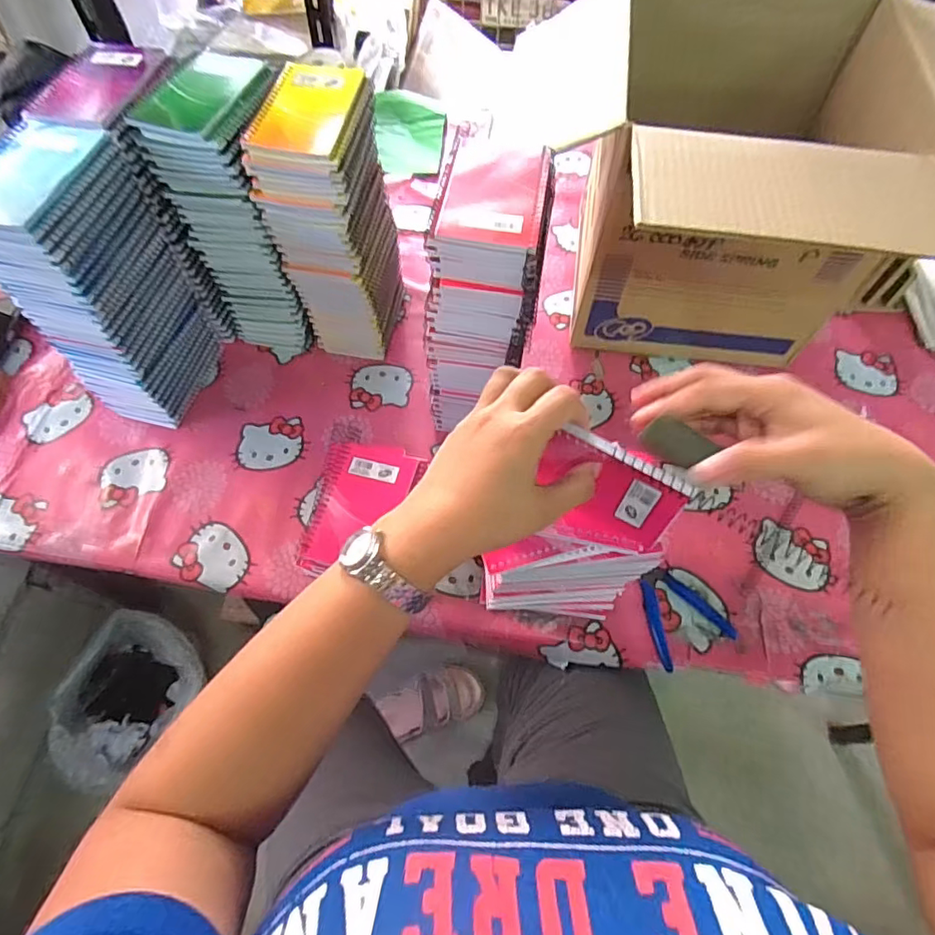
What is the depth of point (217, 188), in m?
0.585
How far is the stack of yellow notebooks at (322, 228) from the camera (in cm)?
64.0
